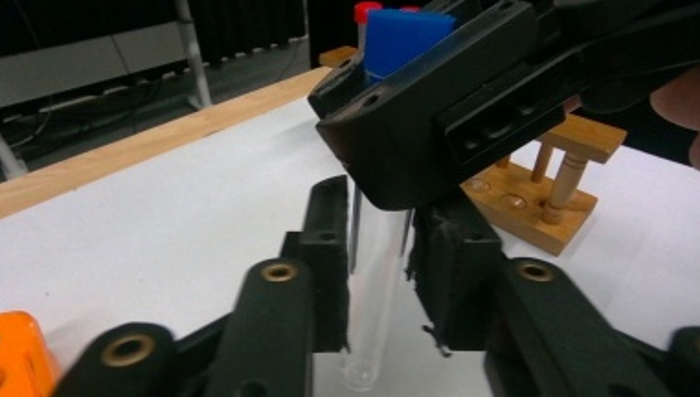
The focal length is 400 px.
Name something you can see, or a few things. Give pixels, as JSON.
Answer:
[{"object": "clear test tube", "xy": [373, 280]}]

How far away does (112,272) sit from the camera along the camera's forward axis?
267 millimetres

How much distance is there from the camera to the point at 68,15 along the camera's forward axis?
153.6cm

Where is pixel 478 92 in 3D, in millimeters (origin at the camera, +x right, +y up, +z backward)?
(22, 18, -70)

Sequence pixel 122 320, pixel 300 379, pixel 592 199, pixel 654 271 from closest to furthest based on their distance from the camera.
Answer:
pixel 300 379 → pixel 122 320 → pixel 654 271 → pixel 592 199

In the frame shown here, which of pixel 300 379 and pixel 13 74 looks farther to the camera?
pixel 13 74

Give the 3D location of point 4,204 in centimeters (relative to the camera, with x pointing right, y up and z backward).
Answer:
(-31.2, -0.6, -35.4)

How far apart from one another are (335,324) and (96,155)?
438mm

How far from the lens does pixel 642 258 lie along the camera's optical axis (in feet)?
0.92

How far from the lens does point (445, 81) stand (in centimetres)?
6.8

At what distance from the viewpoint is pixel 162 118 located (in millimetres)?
1761

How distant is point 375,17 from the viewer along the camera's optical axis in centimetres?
7.7

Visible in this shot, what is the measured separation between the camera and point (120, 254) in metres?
0.28

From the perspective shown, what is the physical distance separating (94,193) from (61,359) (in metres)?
0.16

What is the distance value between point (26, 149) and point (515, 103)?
6.468ft

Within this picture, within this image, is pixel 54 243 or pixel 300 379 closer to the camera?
pixel 300 379

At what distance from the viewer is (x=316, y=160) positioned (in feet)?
1.23

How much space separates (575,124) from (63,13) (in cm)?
190.5
